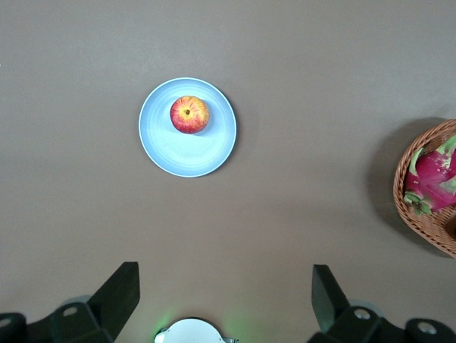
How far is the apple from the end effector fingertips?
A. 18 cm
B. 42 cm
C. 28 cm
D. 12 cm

B.

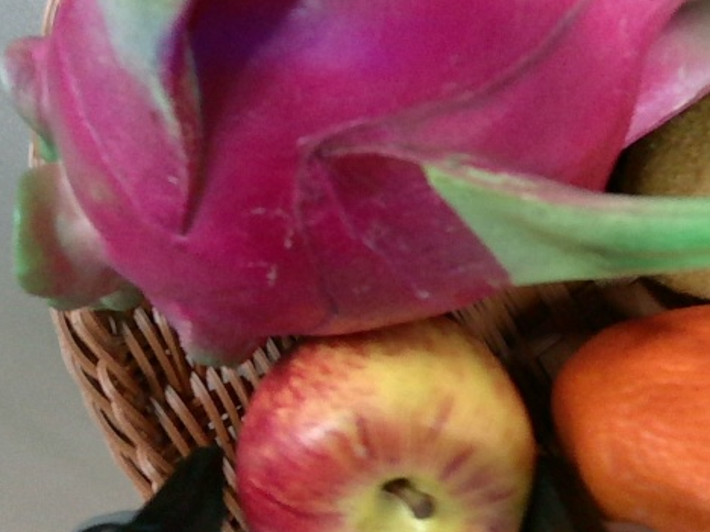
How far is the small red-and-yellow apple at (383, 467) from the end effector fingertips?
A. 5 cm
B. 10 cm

A.

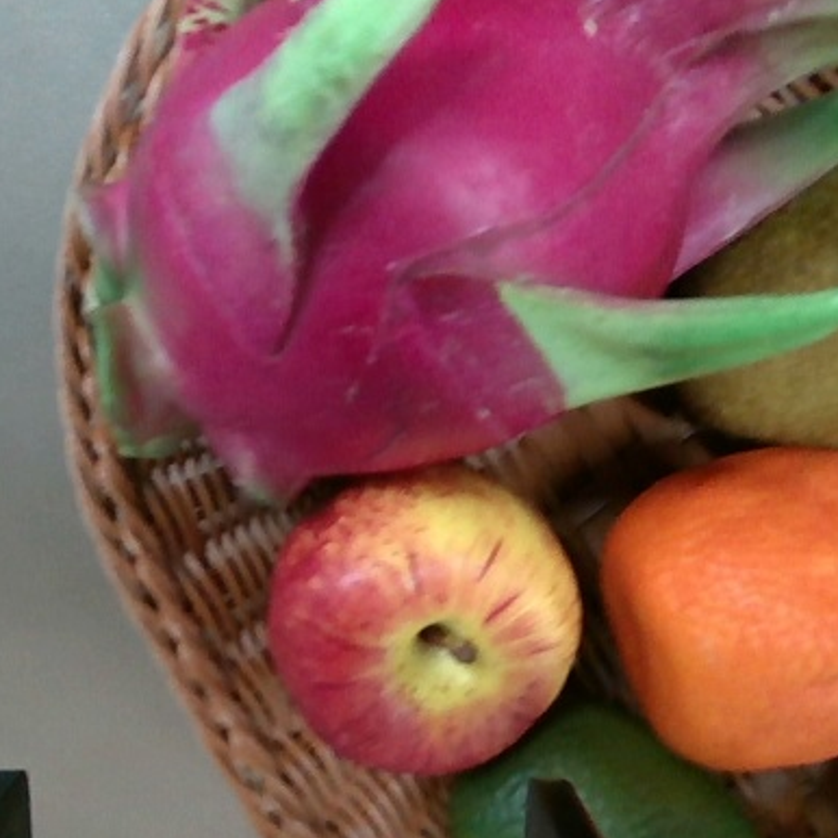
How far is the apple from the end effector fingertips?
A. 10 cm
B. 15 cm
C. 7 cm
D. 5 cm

D.

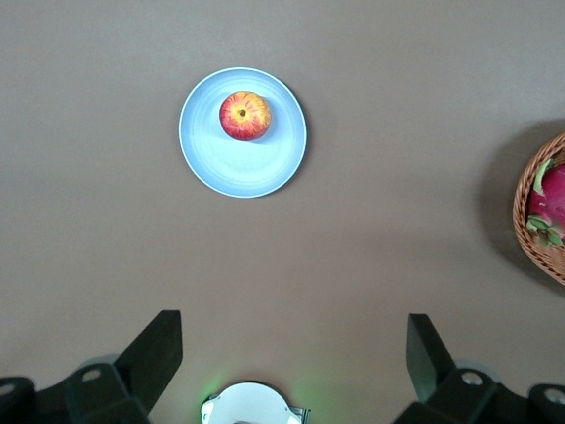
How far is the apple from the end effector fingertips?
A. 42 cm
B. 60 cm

A.

